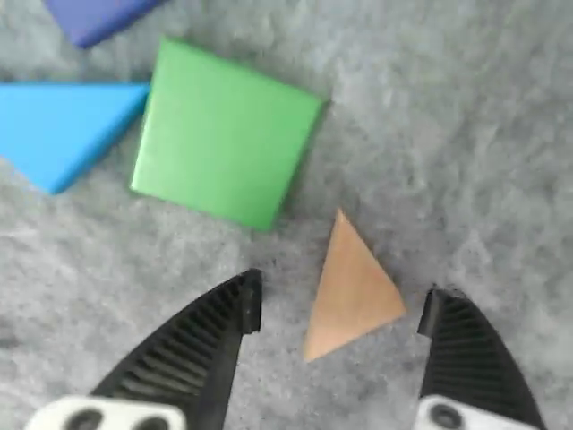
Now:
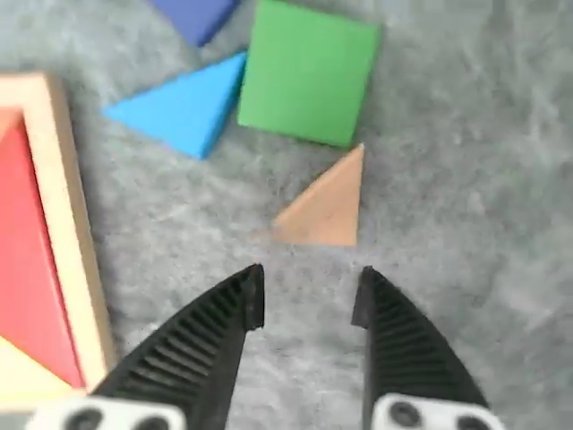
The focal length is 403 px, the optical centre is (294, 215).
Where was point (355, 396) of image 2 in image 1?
out of view
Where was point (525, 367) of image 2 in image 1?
out of view
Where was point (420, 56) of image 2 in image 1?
[362, 149]
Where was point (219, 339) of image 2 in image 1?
on the gripper
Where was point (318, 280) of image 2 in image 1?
hidden
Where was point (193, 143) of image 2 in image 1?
[45, 174]
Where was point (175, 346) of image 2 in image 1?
on the gripper
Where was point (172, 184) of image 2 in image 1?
[21, 199]
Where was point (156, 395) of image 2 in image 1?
on the gripper
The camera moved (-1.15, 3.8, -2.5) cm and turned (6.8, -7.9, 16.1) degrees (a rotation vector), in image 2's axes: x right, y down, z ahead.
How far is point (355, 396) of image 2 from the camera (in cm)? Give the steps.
Same point in image 1: out of view, so can't triangulate
Depth ≈ 15.7 cm
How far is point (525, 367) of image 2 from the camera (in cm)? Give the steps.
Same point in image 1: out of view, so can't triangulate
Depth ≈ 15.1 cm
